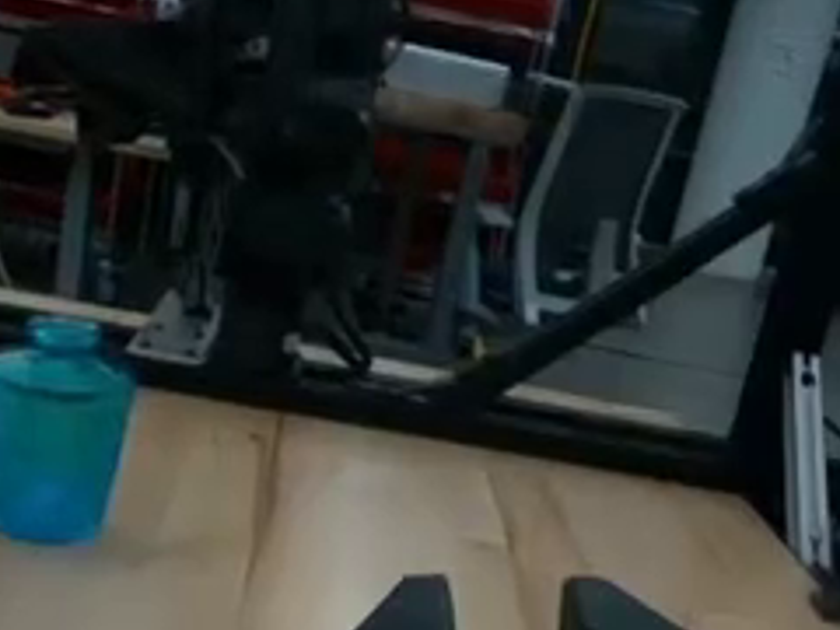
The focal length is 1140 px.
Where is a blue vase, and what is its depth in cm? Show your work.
Position in the image: (57, 390)
Edge pixels: (59, 320), (59, 544)
Span in the image = 544 − 320 = 224 px
True span ≈ 10.4 cm
Distance from the camera = focal length × true span ÷ span in the image = 1140 × 10.4 ÷ 224 = 52.9 cm
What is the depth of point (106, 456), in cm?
53.2
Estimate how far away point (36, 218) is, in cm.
333.0
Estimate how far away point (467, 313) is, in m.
3.388
